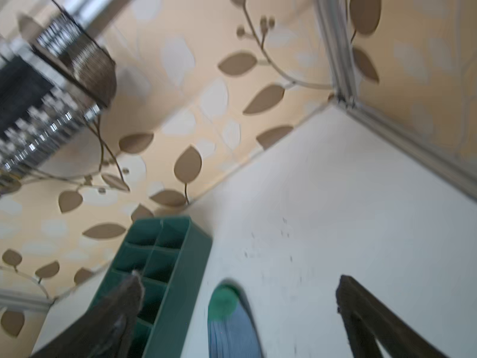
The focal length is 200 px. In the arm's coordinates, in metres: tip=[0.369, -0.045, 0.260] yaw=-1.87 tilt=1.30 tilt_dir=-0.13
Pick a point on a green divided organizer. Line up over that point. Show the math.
Green divided organizer: pixel (159, 252)
Going straight down, the gripper lands at: (345, 347)
Offset right in the image ≈ -0.329 m
Offset up in the image ≈ 0.175 m
Image right, in the arm's axes = (cos(yaw), sin(yaw)) = (cos(-1.87), sin(-1.87)) = (-0.295, -0.956)
Image up, in the arm's axes = (-sin(yaw), cos(yaw)) = (0.956, -0.295)
Move = offset right · image right + offset up · image up = -0.329 · (-0.295, -0.956) + 0.175 · (0.956, -0.295) = (0.264, 0.263) m
Target = tip + move = (0.369, -0.045) + (0.264, 0.263) = (0.633, 0.218) m
Distance to move = √(0.264² + 0.263²) = 0.373 m
Lined up already (within 0.02 m)? 0.373 ≥ 0.02, so no
